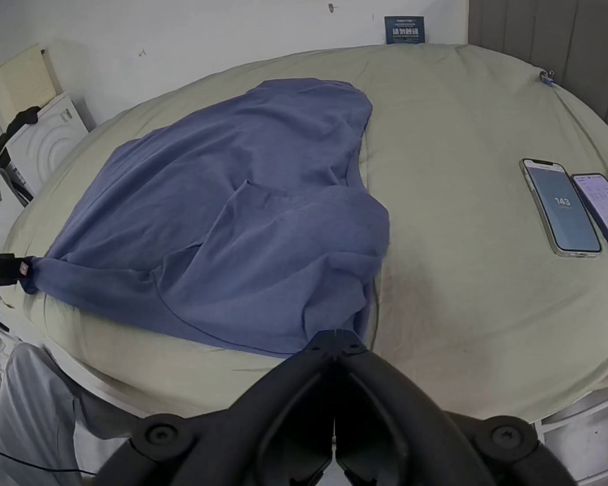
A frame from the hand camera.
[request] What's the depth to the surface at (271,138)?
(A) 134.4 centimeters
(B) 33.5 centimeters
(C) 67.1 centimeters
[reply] (B) 33.5 centimeters
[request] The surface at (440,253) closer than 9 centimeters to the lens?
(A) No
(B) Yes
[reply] (A) No
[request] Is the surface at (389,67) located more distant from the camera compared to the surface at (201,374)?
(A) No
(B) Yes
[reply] (B) Yes
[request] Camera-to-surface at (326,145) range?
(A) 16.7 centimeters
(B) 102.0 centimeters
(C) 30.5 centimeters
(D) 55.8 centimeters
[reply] (C) 30.5 centimeters
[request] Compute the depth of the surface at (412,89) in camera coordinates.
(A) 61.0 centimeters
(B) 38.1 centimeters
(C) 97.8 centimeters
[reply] (B) 38.1 centimeters
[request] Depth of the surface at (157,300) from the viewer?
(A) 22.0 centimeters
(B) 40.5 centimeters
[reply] (A) 22.0 centimeters
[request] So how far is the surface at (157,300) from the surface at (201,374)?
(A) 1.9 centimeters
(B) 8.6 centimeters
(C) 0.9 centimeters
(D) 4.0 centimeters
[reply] (B) 8.6 centimeters
